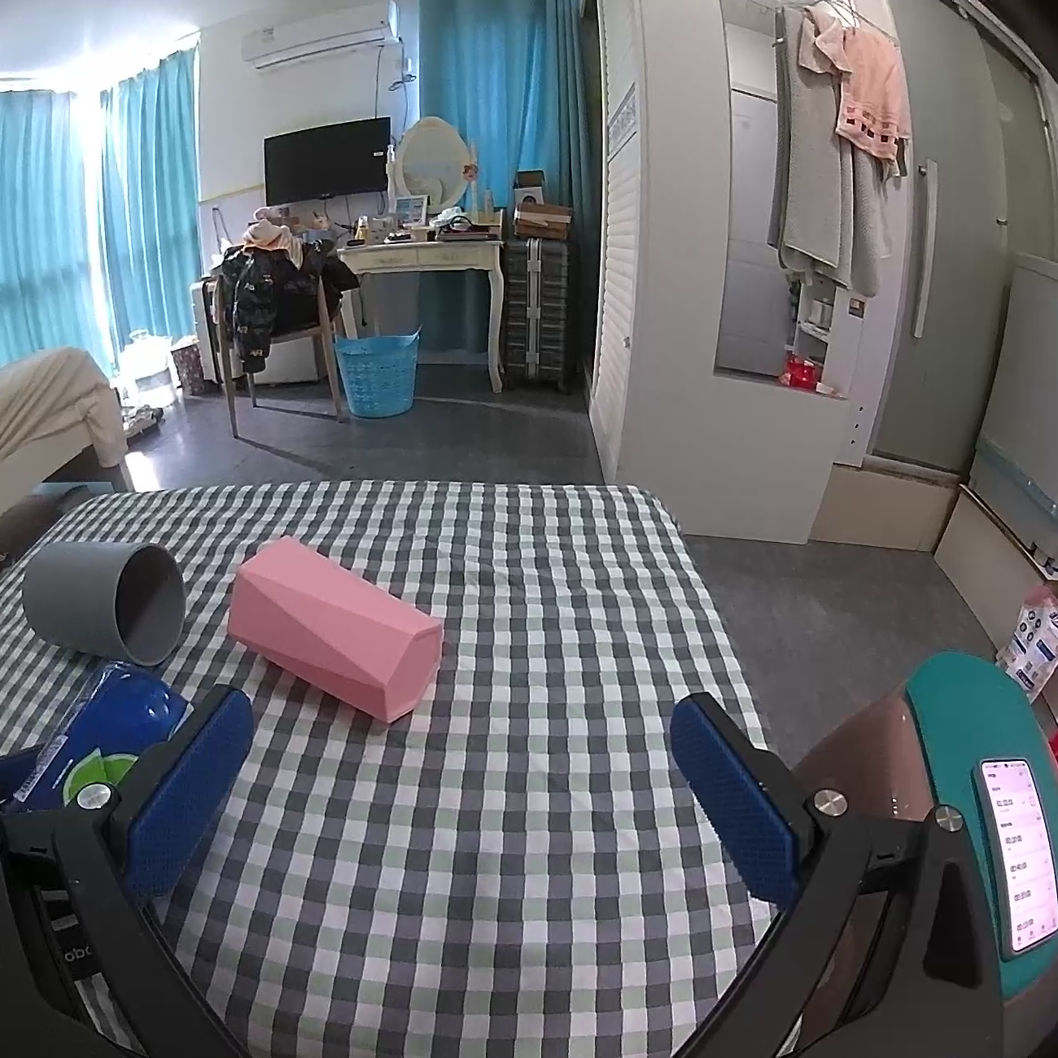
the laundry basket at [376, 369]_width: 29.6 centimeters
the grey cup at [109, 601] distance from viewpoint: 21.3 centimeters
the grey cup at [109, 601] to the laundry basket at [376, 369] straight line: 180.9 centimeters
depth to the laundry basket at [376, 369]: 186.4 centimeters
